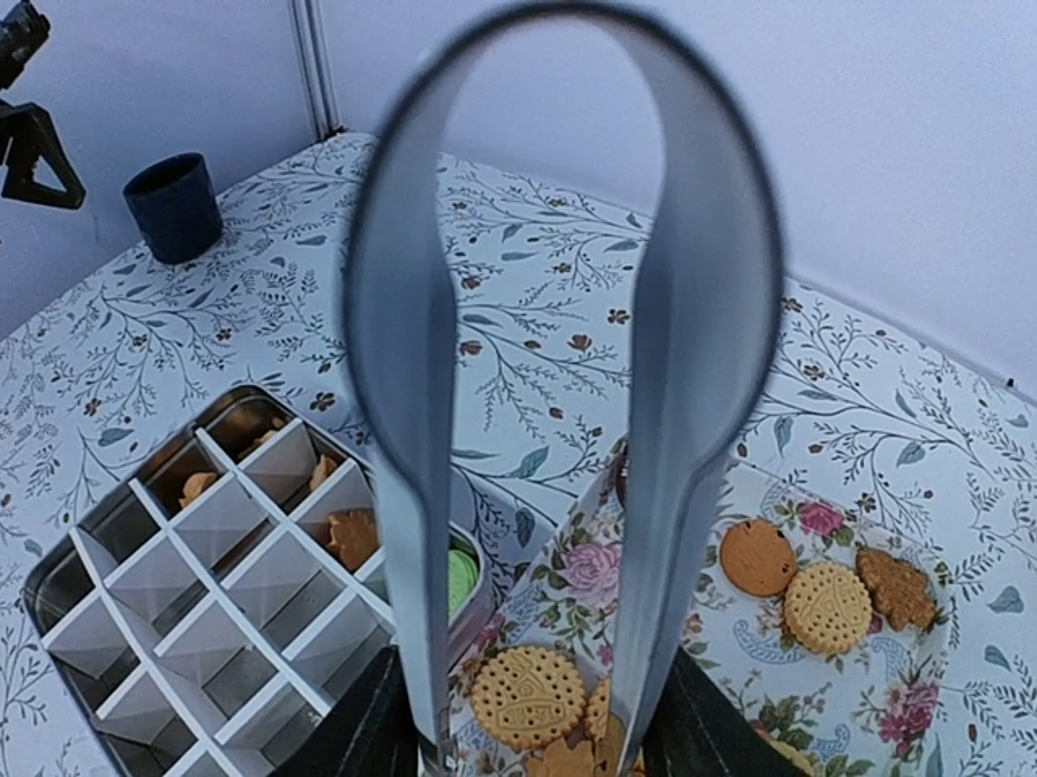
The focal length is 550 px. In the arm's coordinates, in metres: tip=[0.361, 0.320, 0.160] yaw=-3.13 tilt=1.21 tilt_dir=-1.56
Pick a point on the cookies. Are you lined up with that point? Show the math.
Cookies: at (527, 693)
Going straight down, the gripper lands at: (536, 749)
Offset right in the image ≈ -0.004 m
Offset up in the image ≈ 0.024 m
Image right, in the arm's axes = (cos(yaw), sin(yaw)) = (cos(-3.13), sin(-3.13)) = (-1.000, -0.012)
Image up, in the arm's axes = (-sin(yaw), cos(yaw)) = (0.012, -1.000)
Move = offset right * image right + offset up * image up = -0.004 * (-1.000, -0.012) + 0.024 * (0.012, -1.000) = (0.004, -0.024) m
Goal = tip + move = (0.361, 0.320) + (0.004, -0.024) = (0.365, 0.296) m
Distance to move = sqrt(0.004^2 + (-0.024)^2) = 0.024 m
Lined up (within 0.02 m)? 0.024 >= 0.02, so no
